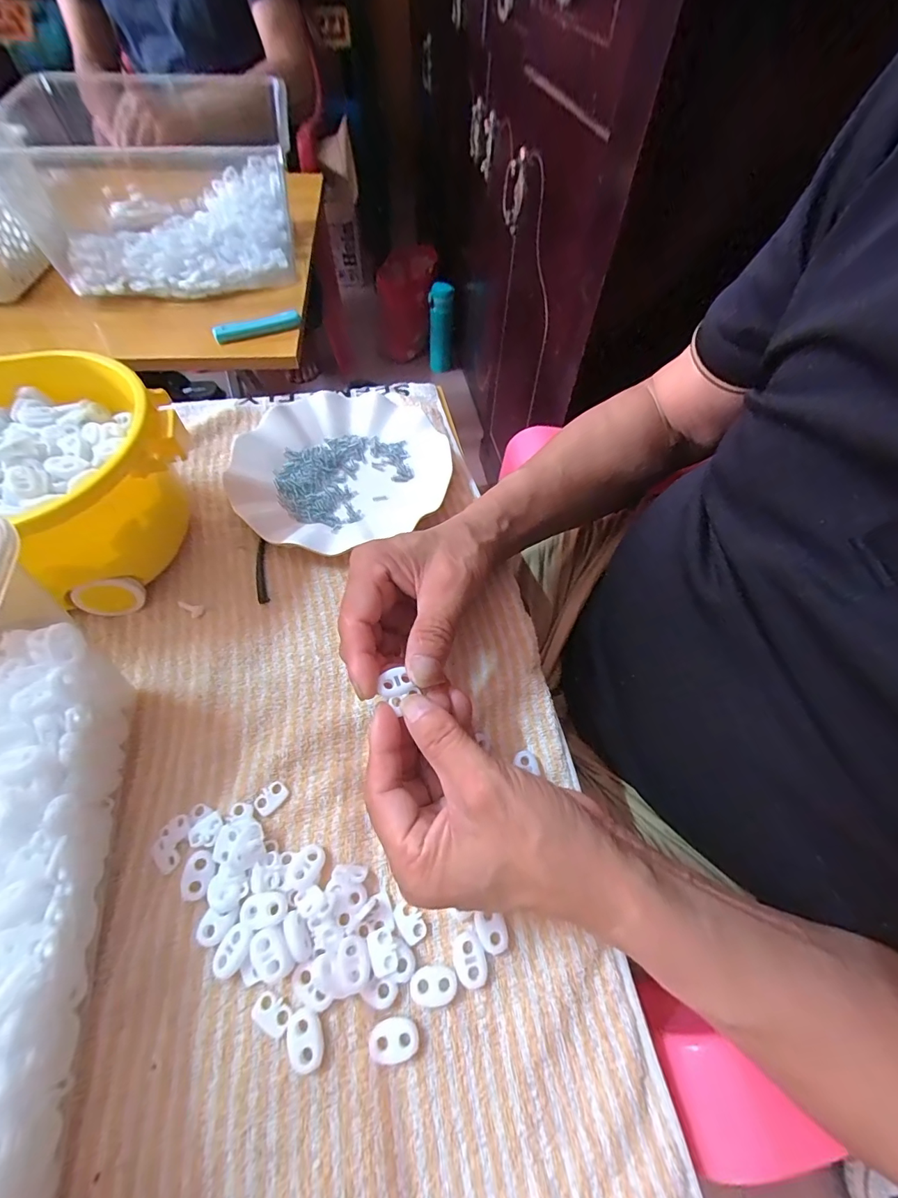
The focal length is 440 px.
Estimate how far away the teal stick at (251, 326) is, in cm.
51.9
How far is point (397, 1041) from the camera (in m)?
0.20
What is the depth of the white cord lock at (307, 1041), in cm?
20.5
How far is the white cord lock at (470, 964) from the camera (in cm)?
22.2
